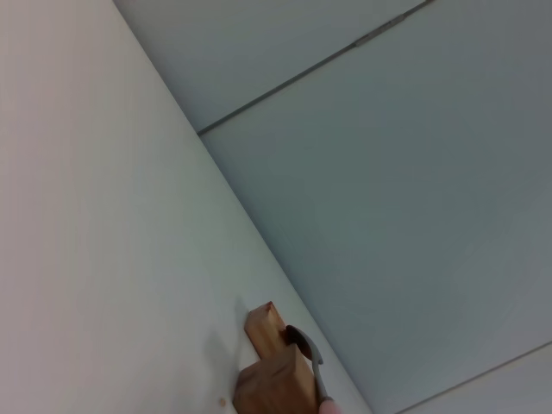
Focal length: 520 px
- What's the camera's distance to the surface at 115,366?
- 144mm
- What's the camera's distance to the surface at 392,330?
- 570mm
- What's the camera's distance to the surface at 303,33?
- 448mm
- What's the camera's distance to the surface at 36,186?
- 155mm
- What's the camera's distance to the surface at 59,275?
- 142mm
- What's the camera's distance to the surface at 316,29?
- 448mm
